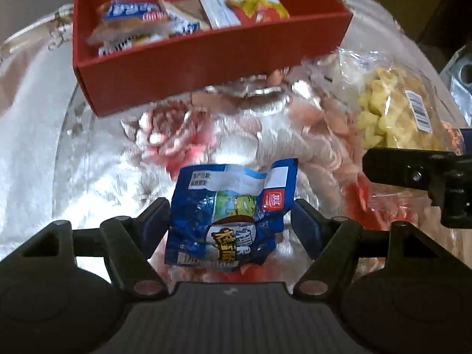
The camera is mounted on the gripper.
What does the blue packet located at x=228, y=210 measure across?
A) 8 in
B) 4 in
C) 2 in
Answer: C
how far the blue packet located at x=228, y=210 from the red box located at x=140, y=74
A) 1 in
B) 6 in
C) 2 in
D) 3 in
Answer: B
How far into the scene is the blue packet located at x=228, y=210, counting from the camera?
A) 5 in
B) 8 in
C) 3 in
Answer: A
